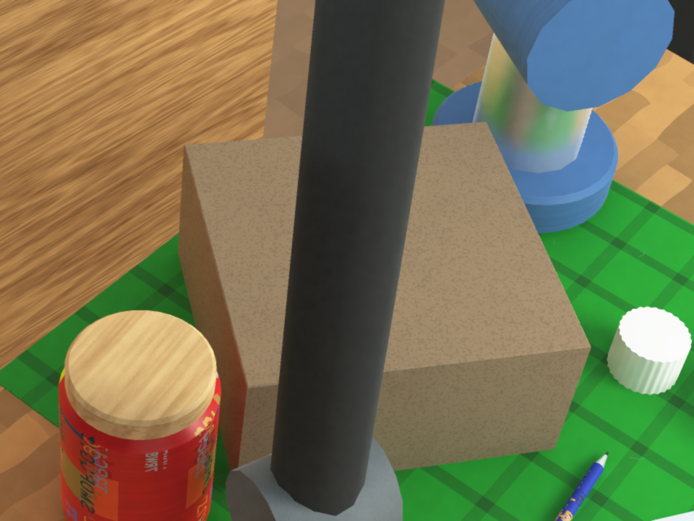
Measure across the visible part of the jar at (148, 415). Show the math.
Actual size ≈ 8.0 cm
Opposite edges: (59, 415), (218, 415)
Size in pixels = 218 - 59 = 159 px
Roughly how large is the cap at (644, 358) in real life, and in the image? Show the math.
Actual size ≈ 5.5 cm
Opposite edges: (631, 389), (665, 311)
Size in pixels = √((665 - 631)² + (389 - 311)²) = 85 px
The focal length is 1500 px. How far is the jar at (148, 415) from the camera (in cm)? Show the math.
Depth = focal length × actual size / size in pixels = 1500 × 8.0 / 159 = 75.5 cm
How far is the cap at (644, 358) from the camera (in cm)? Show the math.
Depth = focal length × actual size / size in pixels = 1500 × 5.5 / 85 = 97.1 cm
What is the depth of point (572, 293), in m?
1.006
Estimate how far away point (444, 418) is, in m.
0.858
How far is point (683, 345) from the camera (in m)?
0.941
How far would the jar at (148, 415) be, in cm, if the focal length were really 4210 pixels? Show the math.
Depth = focal length × actual size / size in pixels = 4210 × 8.0 / 159 = 211.8 cm
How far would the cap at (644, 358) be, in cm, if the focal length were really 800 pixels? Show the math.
Depth = focal length × actual size / size in pixels = 800 × 5.5 / 85 = 51.8 cm
